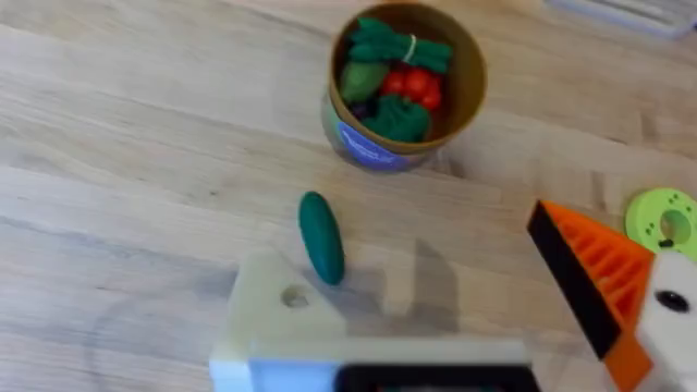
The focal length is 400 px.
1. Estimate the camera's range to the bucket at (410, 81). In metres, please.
0.368 m
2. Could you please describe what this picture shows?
A wrist or gripper camera looks down at a light wooden surface with a round container of toy vegetables, a dark green elongated object lying outside it, and parts of a gripper at the edge.
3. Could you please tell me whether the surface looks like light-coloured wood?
Yes, the surface looks like light-coloured wood.
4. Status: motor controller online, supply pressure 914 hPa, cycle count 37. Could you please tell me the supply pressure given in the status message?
The supply pressure is 914 hPa.
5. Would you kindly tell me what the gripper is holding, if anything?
It doesn't appear to be holding anything.
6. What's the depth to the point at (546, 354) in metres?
0.394 m
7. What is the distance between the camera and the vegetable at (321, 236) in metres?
0.358 m
